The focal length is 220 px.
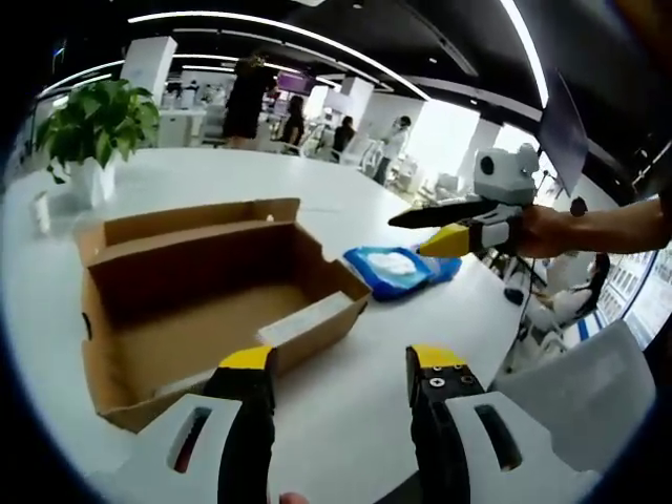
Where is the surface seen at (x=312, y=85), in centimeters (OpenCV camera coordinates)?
(-48.5, -253.7, 269.8)

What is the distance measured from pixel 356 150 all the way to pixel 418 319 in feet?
9.690

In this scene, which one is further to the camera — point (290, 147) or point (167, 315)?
point (290, 147)

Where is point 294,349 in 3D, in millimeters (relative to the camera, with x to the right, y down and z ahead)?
(-47, 93, 193)

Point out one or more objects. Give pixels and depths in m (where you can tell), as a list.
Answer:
- grey chair (587, 399)
- potted plant (95, 126)
- soft blue wipes pack (394, 271): 0.386 m
- open brown cardboard shoe box (211, 268): 0.239 m

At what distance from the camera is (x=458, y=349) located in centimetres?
32.6

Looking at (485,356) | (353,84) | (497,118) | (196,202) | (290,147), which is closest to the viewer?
(485,356)

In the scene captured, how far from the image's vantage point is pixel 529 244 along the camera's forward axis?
0.656 feet

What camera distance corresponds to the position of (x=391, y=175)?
14.366 feet

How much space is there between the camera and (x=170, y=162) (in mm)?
566

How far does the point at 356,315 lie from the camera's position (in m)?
0.261

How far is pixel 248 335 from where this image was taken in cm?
23.3

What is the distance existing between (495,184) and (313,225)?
39.7 centimetres

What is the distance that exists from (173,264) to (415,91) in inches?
239.76

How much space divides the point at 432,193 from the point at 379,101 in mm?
3437

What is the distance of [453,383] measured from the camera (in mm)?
69

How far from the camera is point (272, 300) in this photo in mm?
292

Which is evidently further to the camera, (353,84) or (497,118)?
(353,84)
